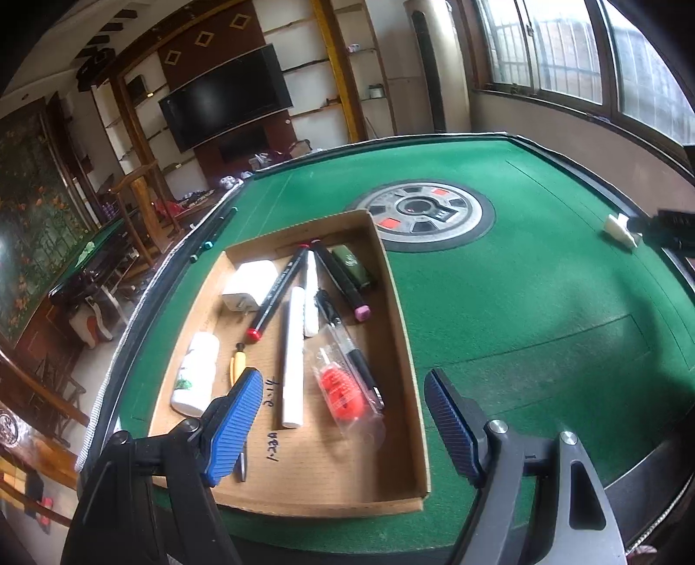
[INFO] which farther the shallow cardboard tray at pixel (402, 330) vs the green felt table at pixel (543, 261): The green felt table
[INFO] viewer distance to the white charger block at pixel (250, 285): 27.2 cm
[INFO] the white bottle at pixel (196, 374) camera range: 20.1 cm
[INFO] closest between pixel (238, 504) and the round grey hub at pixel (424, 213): Pixel (238, 504)
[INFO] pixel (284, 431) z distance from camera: 17.9 cm
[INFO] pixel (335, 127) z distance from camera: 211.8 cm
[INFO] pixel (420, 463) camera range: 12.5 cm
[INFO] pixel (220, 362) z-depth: 24.0 cm
